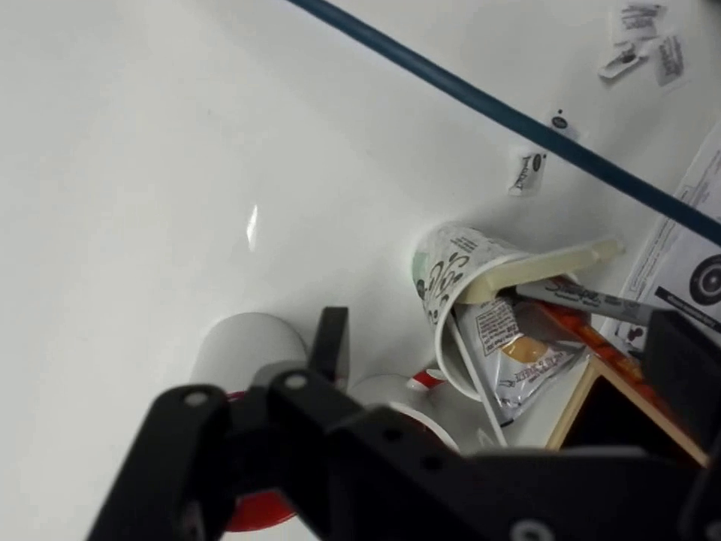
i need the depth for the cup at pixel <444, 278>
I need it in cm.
Estimated at 30.3 cm.
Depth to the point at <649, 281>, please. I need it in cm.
I'd say 42.6 cm.
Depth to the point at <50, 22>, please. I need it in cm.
Looks like 30.3 cm.
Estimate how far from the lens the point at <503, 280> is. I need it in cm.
About 26.8 cm from the camera.
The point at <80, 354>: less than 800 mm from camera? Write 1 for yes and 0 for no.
1
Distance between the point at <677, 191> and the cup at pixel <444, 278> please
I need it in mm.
Somewhere around 226 mm.
